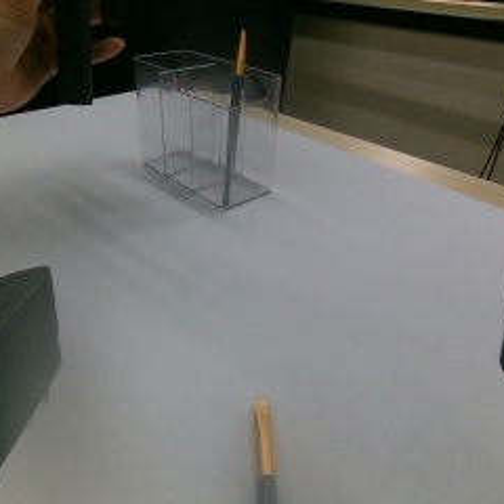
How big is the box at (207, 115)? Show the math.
Actual size ≈ 13.3 cm
Endpoints: (207, 55), (207, 200)
Size in the image = 200 - 55 = 145 px
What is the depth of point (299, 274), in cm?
30.6
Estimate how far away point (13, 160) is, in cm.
44.6
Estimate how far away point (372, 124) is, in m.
1.601
